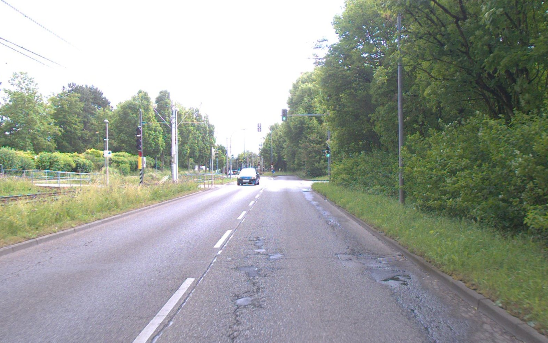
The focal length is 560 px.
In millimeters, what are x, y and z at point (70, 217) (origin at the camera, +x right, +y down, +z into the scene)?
(-5245, 1135, 14687)

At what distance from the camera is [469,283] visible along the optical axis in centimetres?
697

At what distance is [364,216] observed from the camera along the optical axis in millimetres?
15533

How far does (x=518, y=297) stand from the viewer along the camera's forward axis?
573cm

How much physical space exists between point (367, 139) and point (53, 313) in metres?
37.3

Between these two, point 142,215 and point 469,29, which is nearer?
point 469,29

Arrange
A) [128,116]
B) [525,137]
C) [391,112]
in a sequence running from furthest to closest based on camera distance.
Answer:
[128,116]
[391,112]
[525,137]

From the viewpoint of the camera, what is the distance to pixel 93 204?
16606 millimetres

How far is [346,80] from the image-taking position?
97.7 ft

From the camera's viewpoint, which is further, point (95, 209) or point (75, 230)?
point (95, 209)

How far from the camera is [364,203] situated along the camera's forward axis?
18.4m

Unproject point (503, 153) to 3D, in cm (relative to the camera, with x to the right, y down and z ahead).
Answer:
(378, -29, 908)

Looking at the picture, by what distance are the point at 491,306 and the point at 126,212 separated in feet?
45.8

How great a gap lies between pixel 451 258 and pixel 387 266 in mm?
1239

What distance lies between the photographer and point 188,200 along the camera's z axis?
26.2 metres

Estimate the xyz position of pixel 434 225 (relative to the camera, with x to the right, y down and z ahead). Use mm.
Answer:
(3370, 1073, 11618)

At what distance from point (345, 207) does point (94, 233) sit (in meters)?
9.60

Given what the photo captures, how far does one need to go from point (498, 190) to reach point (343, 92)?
19.1m

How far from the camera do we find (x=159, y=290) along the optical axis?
7.18 metres

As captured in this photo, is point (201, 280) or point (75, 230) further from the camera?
point (75, 230)

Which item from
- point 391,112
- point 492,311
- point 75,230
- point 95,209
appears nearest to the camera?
point 492,311

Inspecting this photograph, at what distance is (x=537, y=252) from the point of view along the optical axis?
7.66 m

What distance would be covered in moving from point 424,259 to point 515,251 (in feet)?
5.07
